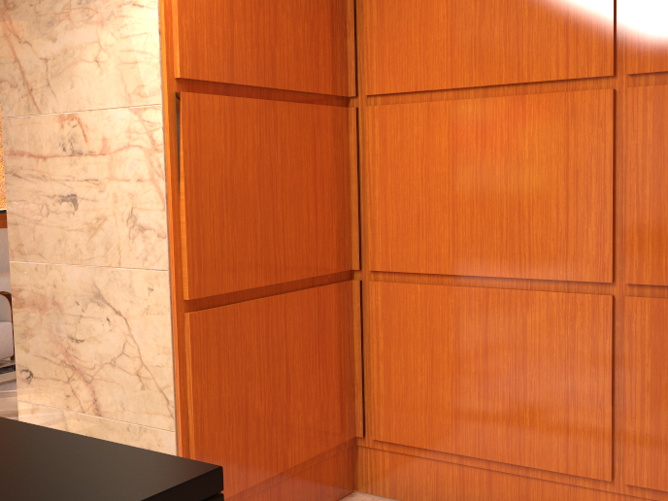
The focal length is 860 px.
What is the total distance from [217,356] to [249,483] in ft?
1.86

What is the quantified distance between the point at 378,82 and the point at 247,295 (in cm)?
116

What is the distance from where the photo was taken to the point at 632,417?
3.32 metres

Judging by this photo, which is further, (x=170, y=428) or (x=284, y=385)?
(x=284, y=385)

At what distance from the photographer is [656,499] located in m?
3.32

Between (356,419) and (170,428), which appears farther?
(356,419)

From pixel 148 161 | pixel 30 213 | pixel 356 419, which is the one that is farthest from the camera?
pixel 356 419

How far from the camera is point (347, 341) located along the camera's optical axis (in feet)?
13.2

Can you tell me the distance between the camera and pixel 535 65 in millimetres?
3430

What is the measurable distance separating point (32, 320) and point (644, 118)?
258 centimetres

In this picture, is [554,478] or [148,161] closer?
[148,161]

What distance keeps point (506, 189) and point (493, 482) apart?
1.28m

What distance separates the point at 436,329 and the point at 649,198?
3.57ft

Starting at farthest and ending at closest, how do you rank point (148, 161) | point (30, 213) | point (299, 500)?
point (299, 500), point (30, 213), point (148, 161)

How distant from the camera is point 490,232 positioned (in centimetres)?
361

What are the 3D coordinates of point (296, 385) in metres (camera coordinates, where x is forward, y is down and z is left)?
(3.70, 0.58, 0.16)

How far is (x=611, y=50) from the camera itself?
10.7ft

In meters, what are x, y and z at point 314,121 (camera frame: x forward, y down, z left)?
(3.75, -0.56, 0.09)

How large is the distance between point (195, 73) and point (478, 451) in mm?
1982

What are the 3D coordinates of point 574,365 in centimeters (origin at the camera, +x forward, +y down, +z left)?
(344, 47, -97)

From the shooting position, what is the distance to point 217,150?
326cm

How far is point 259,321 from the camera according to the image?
349cm

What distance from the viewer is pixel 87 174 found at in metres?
3.34
